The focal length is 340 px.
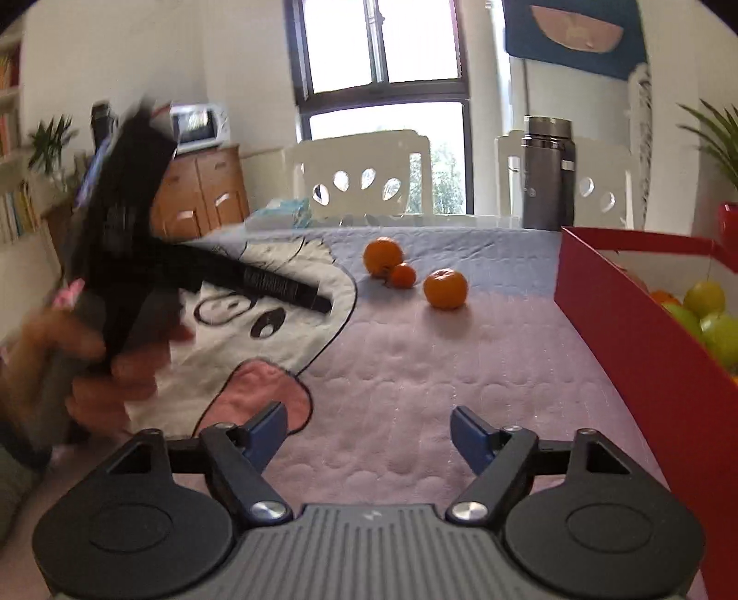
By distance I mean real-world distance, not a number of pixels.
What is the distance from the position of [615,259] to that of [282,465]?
1.006 feet

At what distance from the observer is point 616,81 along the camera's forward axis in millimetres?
712

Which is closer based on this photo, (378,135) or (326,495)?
(326,495)

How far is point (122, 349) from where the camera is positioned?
0.484 feet

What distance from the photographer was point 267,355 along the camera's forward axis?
0.243 metres

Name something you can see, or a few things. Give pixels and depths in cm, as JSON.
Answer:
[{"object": "quilted blanket", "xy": [461, 351], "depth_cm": 22.7}]

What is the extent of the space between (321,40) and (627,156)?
5.987ft

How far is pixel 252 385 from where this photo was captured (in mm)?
215

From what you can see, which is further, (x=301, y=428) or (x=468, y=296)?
(x=468, y=296)

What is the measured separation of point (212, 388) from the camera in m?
0.215

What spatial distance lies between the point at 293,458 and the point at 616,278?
211 mm

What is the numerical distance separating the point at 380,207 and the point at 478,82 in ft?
4.367

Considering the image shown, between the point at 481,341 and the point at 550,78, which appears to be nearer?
the point at 481,341

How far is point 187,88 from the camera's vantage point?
1508mm

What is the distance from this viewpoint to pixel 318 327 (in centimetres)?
26.8

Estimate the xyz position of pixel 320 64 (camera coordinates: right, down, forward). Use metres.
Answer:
(-0.297, -1.544, 1.591)

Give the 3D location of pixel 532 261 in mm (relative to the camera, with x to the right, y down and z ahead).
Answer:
(172, -68, 336)

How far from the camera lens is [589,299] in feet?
0.684
